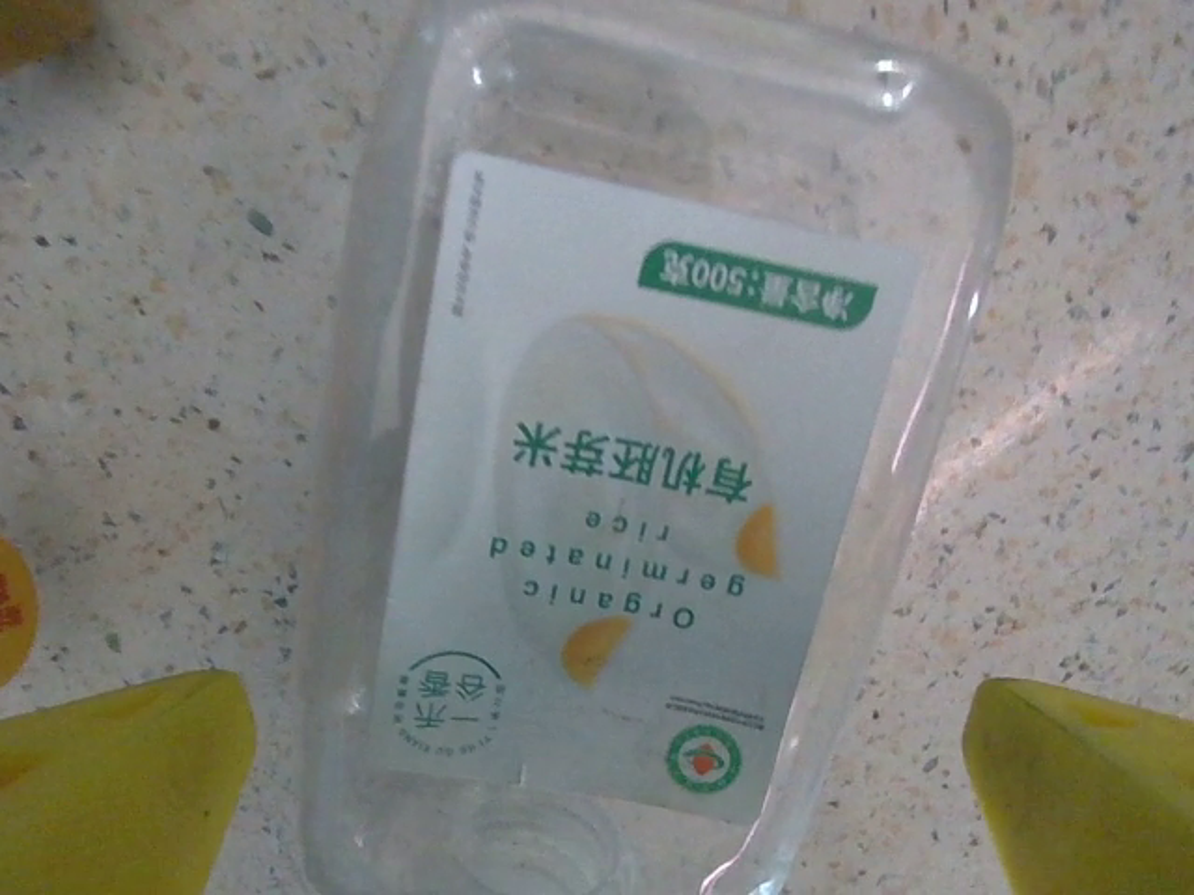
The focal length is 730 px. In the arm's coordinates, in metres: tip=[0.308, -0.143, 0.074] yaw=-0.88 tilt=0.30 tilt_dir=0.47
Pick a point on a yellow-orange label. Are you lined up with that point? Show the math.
Yellow-orange label: at (19, 595)
Where the gripper would land: (601, 665)
Offset right in the image ≈ -0.102 m
Offset up in the image ≈ 0.002 m
Image right, in the arm's axes = (cos(yaw), sin(yaw)) = (cos(-0.88), sin(-0.88)) = (0.637, -0.771)
Image up, in the arm's axes = (-sin(yaw), cos(yaw)) = (0.771, 0.637)
Move = offset right × image right + offset up × image up = -0.102 × (0.637, -0.771) + 0.002 × (0.771, 0.637) = (-0.063, 0.080) m
New position = tip + move = (0.308, -0.143) + (-0.063, 0.080) = (0.245, -0.063) m
Distance to move = √((-0.063)² + 0.080²) = 0.102 m
Lined up (within 0.02 m)? 0.102 ≥ 0.02, so no
